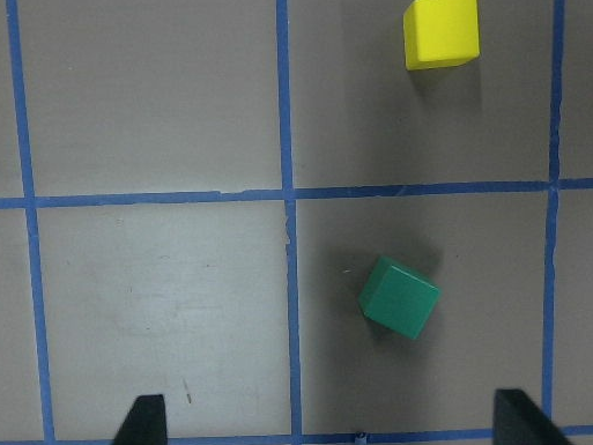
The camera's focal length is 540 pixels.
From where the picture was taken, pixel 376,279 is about 0.469 metres away.
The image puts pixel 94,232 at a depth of 0.493 metres.
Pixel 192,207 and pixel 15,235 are 0.167 metres apart.
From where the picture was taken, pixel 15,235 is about 0.492 metres away.
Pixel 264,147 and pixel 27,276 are 0.253 metres apart.
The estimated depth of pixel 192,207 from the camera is 0.491 metres.
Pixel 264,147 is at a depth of 0.484 metres.
